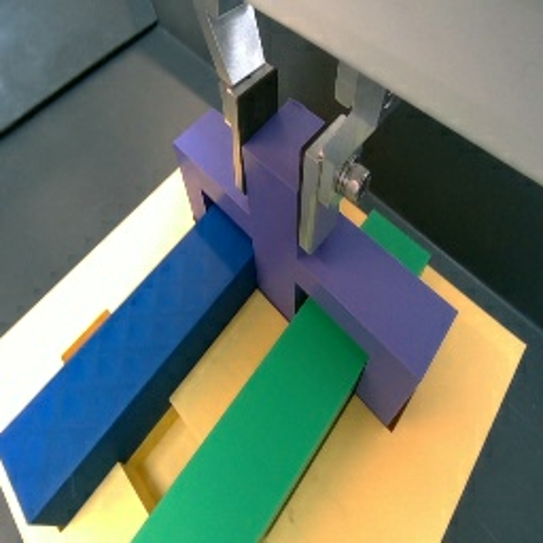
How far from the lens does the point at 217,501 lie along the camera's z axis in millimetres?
135

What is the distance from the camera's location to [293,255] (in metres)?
0.157

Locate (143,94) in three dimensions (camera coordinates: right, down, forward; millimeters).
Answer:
(-137, -149, 370)

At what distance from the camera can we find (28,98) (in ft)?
1.183

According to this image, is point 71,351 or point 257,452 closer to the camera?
point 257,452

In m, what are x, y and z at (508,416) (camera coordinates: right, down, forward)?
(0.161, 0.072, 0.217)

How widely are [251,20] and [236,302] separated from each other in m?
0.108

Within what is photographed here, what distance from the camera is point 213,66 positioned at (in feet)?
1.254

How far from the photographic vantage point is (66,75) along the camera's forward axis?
0.376 meters

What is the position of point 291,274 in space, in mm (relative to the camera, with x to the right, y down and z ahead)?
(13, 1, 168)

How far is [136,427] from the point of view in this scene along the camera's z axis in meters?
0.168

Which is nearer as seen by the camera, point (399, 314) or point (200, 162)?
point (399, 314)

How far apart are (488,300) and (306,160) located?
0.689ft

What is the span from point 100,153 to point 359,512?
0.329 metres

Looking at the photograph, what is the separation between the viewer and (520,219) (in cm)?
22.1

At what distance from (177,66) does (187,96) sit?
0.153 feet

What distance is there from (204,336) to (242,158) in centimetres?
7.5

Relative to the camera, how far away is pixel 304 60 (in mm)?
296

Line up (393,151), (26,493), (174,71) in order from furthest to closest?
(174,71) > (393,151) > (26,493)

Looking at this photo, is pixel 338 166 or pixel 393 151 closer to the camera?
pixel 338 166

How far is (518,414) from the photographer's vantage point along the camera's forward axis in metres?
0.217

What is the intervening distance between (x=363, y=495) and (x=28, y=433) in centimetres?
15.6

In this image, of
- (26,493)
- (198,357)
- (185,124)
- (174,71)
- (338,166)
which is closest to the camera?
(338,166)
